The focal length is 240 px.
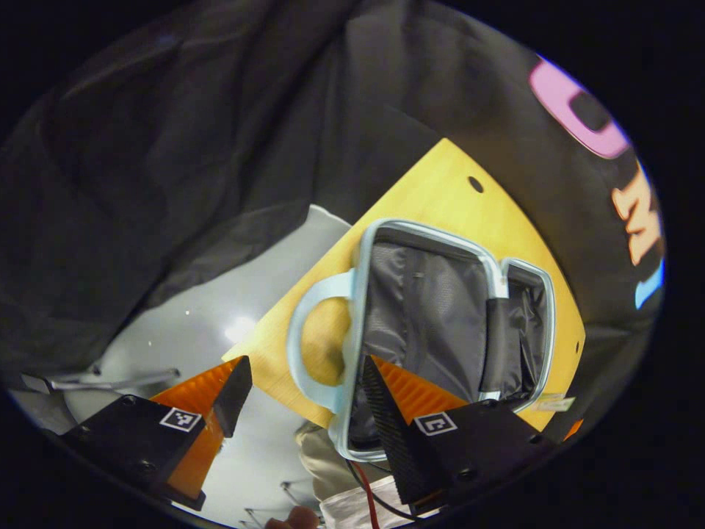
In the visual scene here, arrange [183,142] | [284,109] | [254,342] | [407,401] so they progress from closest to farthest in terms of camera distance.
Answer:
[407,401], [254,342], [183,142], [284,109]

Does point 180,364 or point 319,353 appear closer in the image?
point 319,353

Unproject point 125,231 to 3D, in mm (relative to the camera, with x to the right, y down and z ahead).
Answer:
(-461, -84, 309)

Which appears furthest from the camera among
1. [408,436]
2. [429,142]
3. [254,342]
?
[429,142]

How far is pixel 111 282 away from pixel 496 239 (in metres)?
0.907

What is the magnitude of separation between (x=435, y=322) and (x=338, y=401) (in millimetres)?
139

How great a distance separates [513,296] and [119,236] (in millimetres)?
802

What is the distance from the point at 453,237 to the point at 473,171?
0.397 m

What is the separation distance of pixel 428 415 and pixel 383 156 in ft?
2.611

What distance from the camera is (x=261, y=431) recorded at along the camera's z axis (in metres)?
0.613

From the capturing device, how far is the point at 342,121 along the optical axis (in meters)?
0.611

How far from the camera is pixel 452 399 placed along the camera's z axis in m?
0.086

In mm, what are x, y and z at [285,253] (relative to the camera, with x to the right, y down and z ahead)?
(-269, -49, 916)

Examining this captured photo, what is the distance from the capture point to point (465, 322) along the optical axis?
25.7cm

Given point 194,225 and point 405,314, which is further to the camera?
point 194,225

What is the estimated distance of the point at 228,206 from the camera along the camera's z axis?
584 millimetres

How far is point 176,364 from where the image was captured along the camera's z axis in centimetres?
57.3

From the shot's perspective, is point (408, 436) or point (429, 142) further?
point (429, 142)

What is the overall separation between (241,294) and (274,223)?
32.3cm

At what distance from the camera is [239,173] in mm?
512

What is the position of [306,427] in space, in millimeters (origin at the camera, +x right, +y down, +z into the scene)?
(-141, 705, 682)

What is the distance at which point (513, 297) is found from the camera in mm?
369

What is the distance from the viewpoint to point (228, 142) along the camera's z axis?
39.3cm
